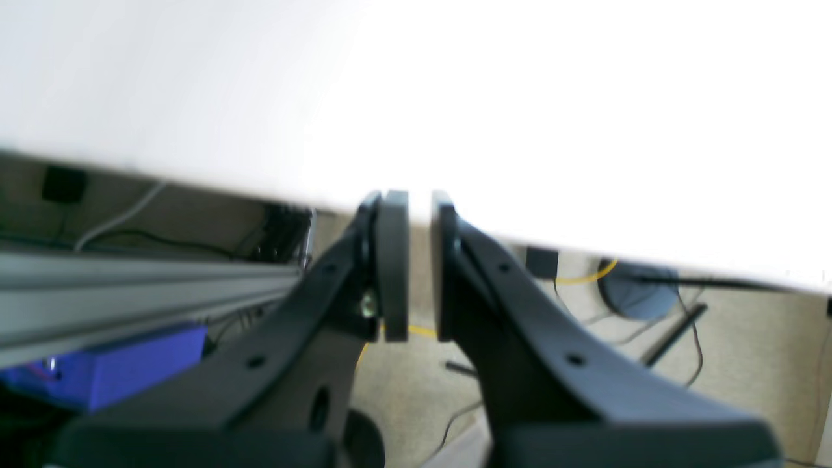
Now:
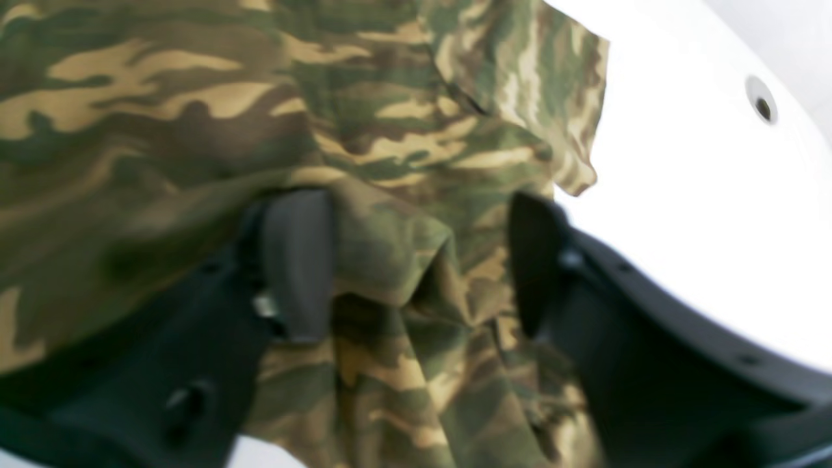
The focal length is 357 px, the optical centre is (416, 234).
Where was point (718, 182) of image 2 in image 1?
out of view
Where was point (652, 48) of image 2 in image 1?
out of view
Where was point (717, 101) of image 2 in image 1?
out of view
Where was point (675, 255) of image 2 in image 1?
out of view
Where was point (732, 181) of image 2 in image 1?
out of view
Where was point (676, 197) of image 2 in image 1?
out of view
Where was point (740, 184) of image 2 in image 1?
out of view
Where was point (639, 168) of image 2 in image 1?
out of view
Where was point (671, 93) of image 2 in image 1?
out of view
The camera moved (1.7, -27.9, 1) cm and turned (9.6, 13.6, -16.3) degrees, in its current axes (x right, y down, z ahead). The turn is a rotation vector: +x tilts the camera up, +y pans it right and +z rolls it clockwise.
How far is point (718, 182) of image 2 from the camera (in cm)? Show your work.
In image 1: out of view, so can't triangulate
Estimated depth ≈ 35.5 cm
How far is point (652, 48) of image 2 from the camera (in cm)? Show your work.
In image 1: out of view, so can't triangulate
Estimated depth ≈ 35.7 cm
